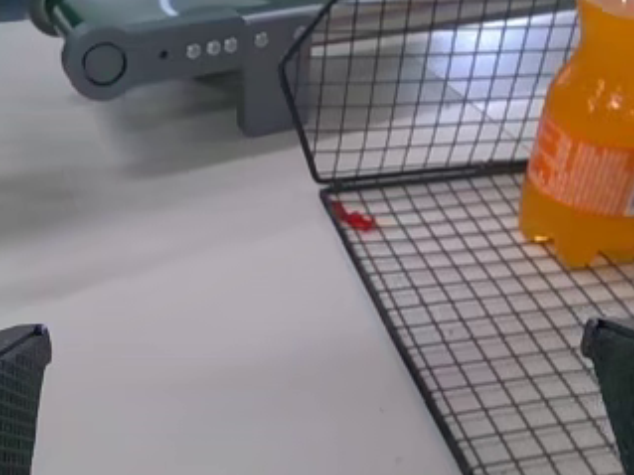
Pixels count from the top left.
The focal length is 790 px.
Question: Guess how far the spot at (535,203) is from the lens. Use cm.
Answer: Approximately 37.3 cm.

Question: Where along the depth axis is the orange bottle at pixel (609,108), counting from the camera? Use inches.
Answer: Approximately 13.0 in.

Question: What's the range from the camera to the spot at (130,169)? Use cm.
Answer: Approximately 43.0 cm.

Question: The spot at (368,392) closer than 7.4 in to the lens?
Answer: No.

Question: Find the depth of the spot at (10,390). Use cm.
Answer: Approximately 8.2 cm.

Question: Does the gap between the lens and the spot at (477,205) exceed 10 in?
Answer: Yes.

